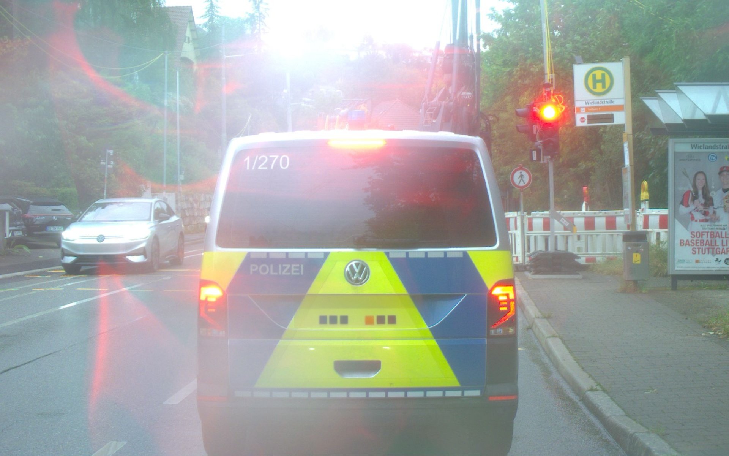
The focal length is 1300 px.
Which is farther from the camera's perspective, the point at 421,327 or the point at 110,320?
the point at 110,320

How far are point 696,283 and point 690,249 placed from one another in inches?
79.5

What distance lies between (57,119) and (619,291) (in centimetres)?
1580

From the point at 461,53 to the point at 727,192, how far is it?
3944cm

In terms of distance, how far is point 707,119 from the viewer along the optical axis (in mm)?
15981

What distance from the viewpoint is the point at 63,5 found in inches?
1787

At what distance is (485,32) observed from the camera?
59.3 metres

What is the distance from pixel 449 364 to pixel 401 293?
0.46m

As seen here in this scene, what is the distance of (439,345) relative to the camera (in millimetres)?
6987

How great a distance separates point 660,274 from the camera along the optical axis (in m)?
22.2

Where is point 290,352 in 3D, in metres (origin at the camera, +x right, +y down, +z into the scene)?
(-0.38, 0.69, 6.98)

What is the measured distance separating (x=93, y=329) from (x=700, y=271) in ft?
29.1

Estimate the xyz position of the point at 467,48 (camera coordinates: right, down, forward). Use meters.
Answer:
(4.62, -7.61, 56.86)

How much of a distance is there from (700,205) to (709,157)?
0.71 meters

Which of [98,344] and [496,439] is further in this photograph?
[98,344]

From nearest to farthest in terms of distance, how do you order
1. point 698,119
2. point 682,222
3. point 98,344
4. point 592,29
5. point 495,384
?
point 495,384
point 98,344
point 698,119
point 682,222
point 592,29

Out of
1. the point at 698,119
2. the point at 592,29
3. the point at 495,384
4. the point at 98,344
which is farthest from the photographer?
the point at 592,29

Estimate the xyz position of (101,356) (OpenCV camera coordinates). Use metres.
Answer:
(-2.59, 1.32, 12.95)

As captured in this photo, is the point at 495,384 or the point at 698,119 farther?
the point at 698,119

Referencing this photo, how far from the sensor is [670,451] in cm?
746

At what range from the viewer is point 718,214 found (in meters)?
19.0

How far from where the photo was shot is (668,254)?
22.5 metres

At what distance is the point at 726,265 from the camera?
747 inches
